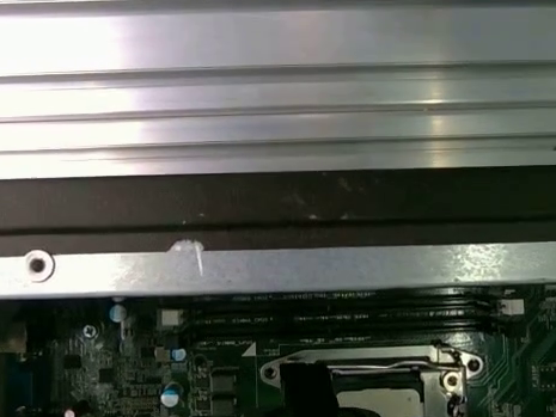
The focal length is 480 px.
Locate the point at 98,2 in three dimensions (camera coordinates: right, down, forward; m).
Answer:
(-0.096, -0.110, 0.250)

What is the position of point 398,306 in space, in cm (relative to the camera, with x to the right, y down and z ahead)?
(5.6, 4.5, 21.9)

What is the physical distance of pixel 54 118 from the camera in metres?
0.25

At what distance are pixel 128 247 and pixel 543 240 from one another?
0.06 m

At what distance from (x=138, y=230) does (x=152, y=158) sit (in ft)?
0.62

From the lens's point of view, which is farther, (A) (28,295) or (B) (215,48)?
(B) (215,48)

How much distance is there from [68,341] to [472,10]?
267 millimetres

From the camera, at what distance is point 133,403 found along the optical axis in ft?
0.71

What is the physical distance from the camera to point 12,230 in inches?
2.83

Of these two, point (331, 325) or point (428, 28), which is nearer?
point (331, 325)

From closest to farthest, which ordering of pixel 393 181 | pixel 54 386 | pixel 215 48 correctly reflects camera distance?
1. pixel 393 181
2. pixel 54 386
3. pixel 215 48

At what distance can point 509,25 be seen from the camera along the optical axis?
25.6 centimetres

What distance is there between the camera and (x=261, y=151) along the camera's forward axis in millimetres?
257

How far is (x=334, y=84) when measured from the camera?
25.6 centimetres

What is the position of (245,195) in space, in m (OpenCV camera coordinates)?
(-0.005, -0.002, 0.072)

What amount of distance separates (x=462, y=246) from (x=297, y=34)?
8.15 inches

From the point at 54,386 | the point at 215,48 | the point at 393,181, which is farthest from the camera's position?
the point at 215,48

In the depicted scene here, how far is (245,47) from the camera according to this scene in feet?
0.83

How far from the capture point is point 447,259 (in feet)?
0.24

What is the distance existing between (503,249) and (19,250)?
0.07 metres

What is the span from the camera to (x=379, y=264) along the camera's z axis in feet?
0.24

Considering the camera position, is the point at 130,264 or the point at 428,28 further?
the point at 428,28

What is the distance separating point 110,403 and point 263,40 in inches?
7.70
